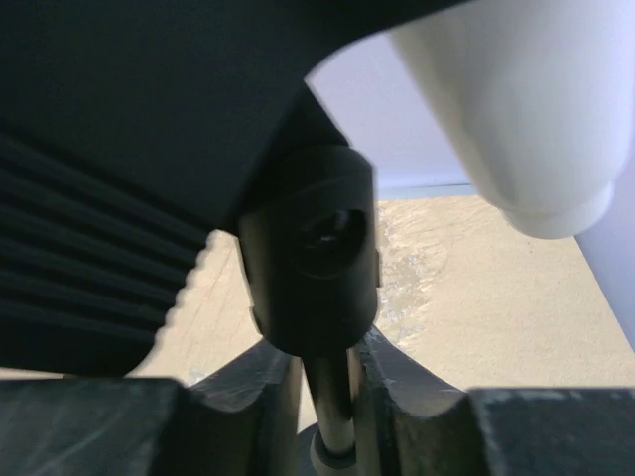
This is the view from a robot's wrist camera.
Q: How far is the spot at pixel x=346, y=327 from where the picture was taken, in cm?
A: 8.0 cm
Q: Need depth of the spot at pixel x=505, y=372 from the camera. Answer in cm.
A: 31.7 cm
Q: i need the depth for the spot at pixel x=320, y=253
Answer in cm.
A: 7.1 cm
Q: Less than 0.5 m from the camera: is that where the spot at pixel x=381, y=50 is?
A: yes
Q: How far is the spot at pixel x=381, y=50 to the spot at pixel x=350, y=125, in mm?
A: 76 mm
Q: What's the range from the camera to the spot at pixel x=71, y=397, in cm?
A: 3.3 cm
